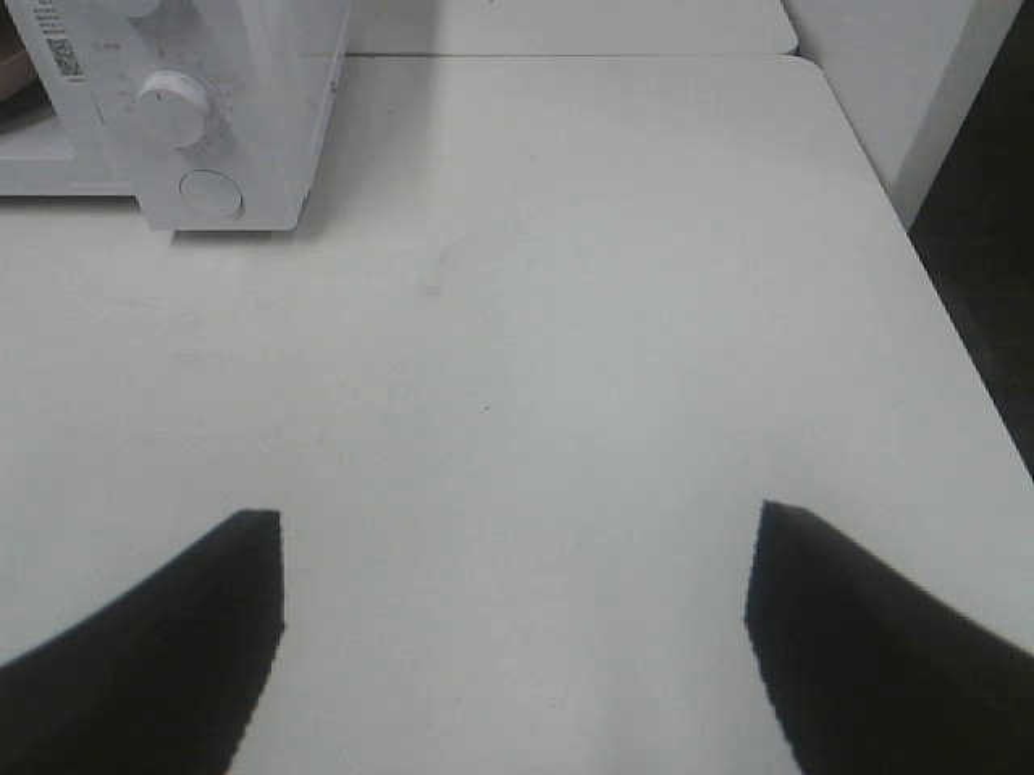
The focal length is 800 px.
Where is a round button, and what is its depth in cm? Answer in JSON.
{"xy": [210, 192], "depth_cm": 48.9}
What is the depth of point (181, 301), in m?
0.496
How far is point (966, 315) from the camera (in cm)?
146.3
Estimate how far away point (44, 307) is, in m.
0.492
